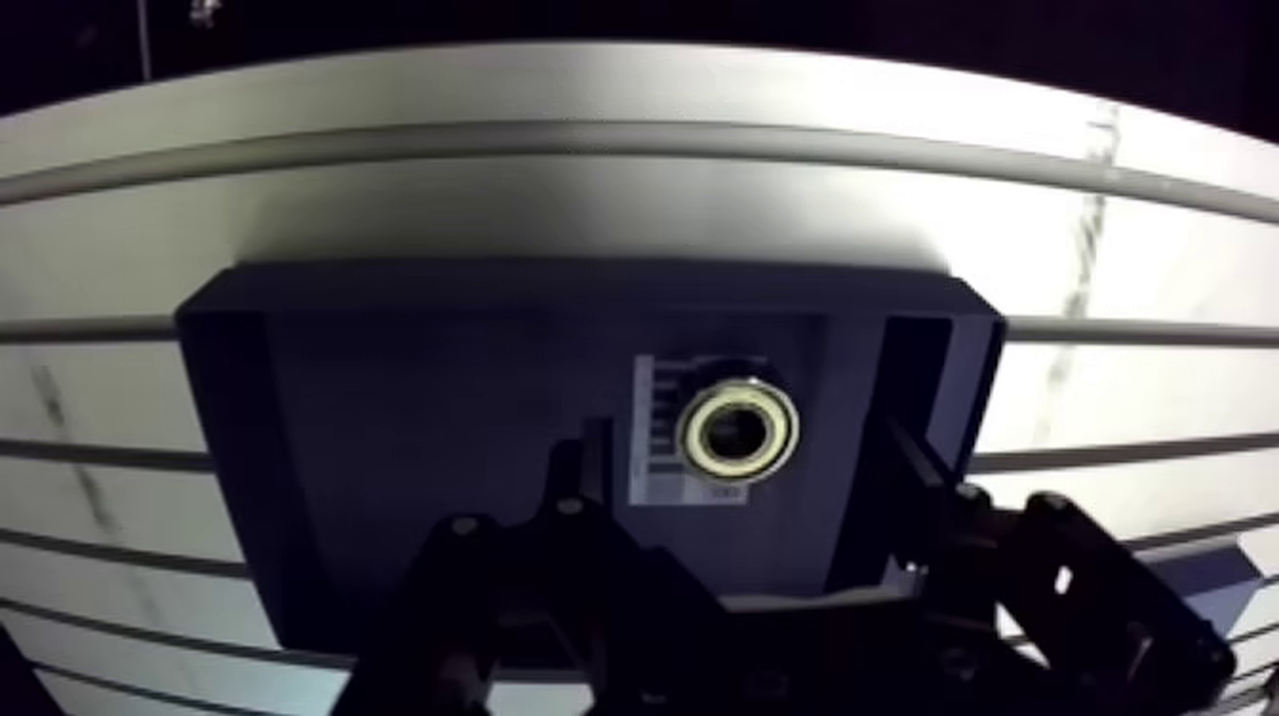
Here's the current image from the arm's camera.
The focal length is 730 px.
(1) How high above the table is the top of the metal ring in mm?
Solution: 18
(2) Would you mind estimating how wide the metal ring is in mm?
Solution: 33
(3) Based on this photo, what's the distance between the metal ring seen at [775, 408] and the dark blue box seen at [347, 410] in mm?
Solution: 121
